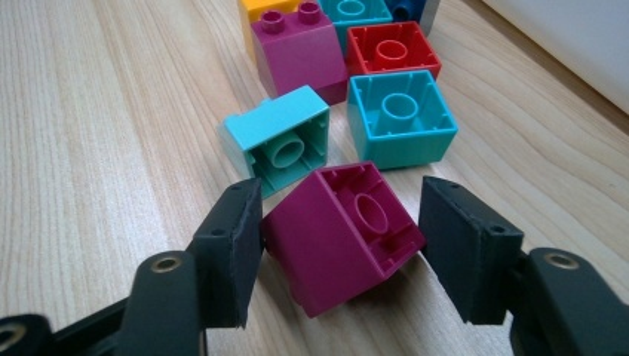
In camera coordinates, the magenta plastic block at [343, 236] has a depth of 7 centimetres.
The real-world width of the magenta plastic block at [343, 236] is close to 4 centimetres.
